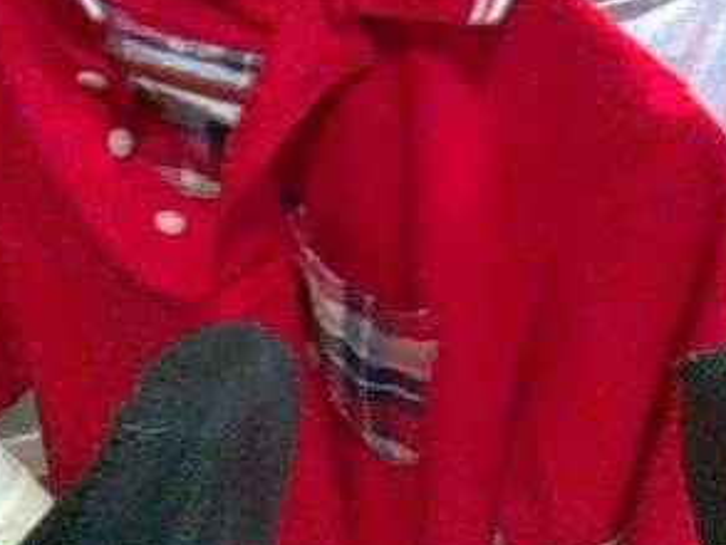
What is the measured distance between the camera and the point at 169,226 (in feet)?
1.289

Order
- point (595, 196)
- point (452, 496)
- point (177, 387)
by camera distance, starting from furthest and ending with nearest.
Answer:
point (452, 496), point (595, 196), point (177, 387)

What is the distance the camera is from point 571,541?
1.220ft

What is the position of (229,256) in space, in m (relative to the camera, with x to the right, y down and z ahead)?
(-0.049, -0.005, 0.376)

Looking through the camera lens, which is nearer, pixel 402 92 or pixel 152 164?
pixel 402 92

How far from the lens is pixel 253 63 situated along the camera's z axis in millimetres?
376

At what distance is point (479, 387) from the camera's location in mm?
366

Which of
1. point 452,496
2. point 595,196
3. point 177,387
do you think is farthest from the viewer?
point 452,496

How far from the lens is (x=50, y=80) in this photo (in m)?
0.378

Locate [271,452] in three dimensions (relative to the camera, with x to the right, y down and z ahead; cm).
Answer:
(-0.8, 1.6, 9.2)

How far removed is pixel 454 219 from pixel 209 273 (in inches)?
3.91

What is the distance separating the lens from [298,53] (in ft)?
1.035

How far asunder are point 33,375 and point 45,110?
169 millimetres

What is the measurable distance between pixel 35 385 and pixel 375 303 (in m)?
0.226

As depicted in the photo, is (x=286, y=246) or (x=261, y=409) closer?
(x=261, y=409)

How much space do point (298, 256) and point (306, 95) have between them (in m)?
0.077

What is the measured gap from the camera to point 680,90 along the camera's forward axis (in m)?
0.287

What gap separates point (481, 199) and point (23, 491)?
16.4 centimetres

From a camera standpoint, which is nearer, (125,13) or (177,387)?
(177,387)

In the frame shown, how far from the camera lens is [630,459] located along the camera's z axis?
346mm

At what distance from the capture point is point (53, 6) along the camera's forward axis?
1.196 feet

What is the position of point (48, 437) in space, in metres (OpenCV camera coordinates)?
(-0.162, 0.086, 0.528)

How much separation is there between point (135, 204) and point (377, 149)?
4.23 inches
